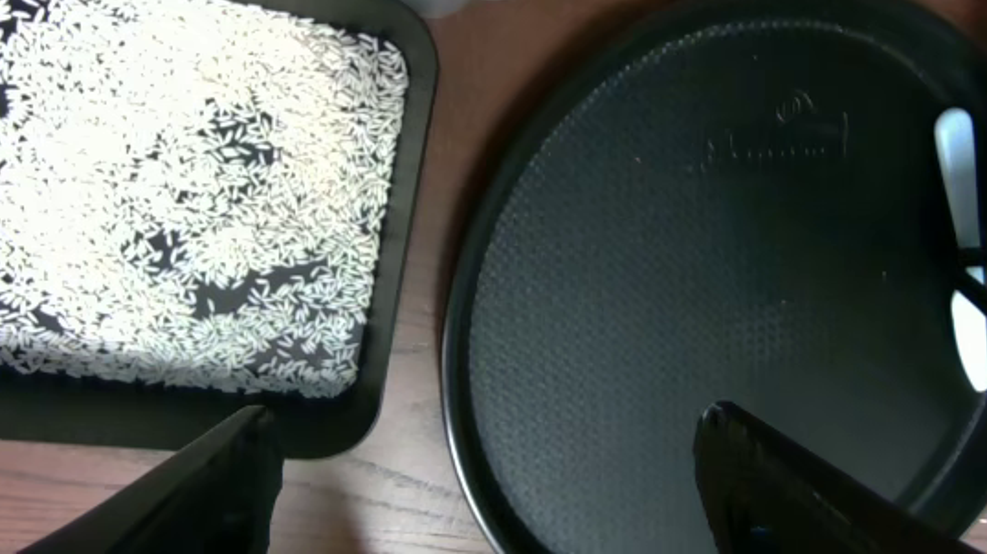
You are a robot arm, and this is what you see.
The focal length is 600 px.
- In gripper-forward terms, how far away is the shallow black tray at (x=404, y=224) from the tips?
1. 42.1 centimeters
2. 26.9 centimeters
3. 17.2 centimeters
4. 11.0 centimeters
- 3.
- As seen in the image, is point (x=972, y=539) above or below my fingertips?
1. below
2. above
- 1.
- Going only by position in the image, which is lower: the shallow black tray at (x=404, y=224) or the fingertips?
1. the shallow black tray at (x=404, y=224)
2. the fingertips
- 2.
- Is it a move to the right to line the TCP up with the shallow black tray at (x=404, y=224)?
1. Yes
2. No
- 2.
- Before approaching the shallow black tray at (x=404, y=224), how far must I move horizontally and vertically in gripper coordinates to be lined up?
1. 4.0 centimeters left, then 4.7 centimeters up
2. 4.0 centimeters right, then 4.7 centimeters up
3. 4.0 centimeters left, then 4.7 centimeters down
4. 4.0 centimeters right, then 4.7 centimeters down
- 3.
